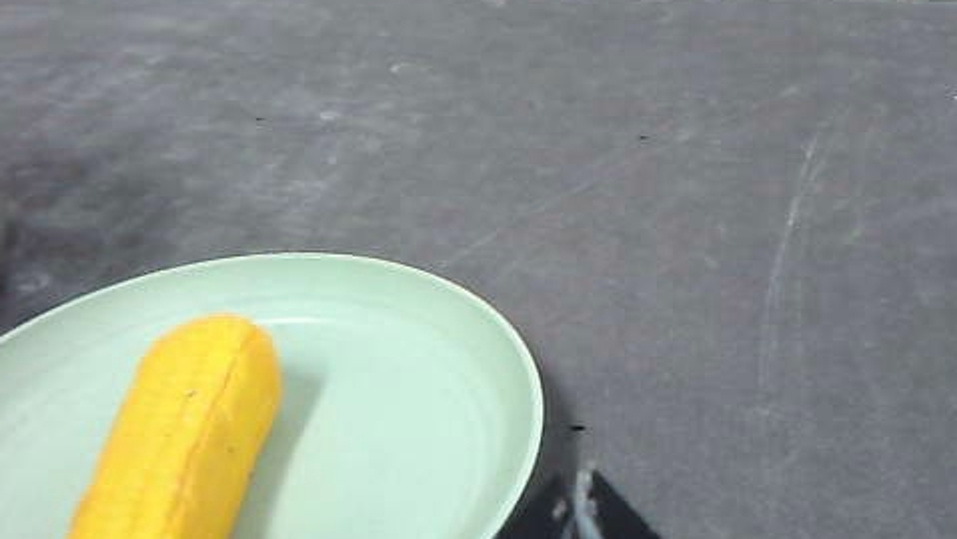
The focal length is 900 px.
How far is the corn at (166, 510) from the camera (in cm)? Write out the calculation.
Real size ≈ 4.0 cm
Endpoints: (90, 482), (231, 534)
Size in pixels = √((231 − 90)² + (534 − 482)²) = 150 px
Distance from the camera = focal length × real size / size in pixels = 900 × 4.0 / 150 = 24.0 cm
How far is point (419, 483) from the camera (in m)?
0.288
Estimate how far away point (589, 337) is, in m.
0.360
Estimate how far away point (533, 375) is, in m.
0.300
